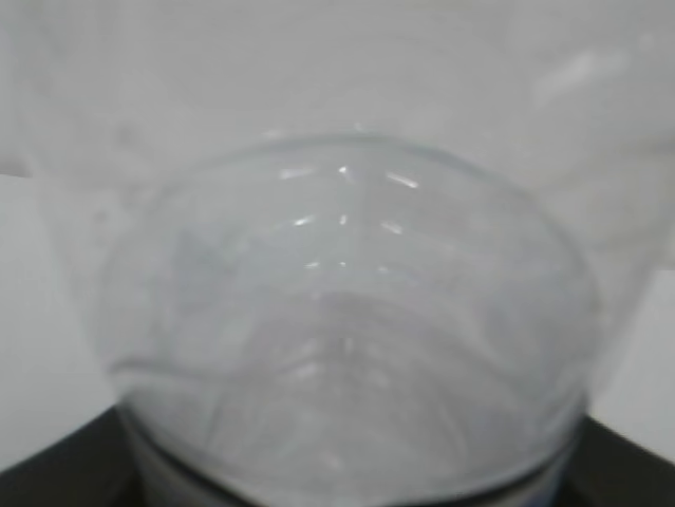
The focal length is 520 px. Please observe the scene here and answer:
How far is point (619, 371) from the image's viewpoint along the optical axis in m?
0.283

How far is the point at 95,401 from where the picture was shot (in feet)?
0.809

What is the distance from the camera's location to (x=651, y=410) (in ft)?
0.858

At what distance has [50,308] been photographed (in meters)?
0.294

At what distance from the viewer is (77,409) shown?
0.796ft

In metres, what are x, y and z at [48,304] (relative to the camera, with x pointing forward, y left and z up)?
(0.297, 0.164, -0.029)

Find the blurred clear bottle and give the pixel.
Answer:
(348,317)

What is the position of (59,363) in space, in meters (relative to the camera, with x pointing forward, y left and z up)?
(0.264, 0.139, -0.055)

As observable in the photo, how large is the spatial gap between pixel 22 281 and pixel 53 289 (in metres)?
0.021

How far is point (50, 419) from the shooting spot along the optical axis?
0.238m

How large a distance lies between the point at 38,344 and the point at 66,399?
43 mm

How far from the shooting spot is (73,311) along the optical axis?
0.963ft

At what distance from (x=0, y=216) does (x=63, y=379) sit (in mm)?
174

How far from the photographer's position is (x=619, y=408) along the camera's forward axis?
26.2cm
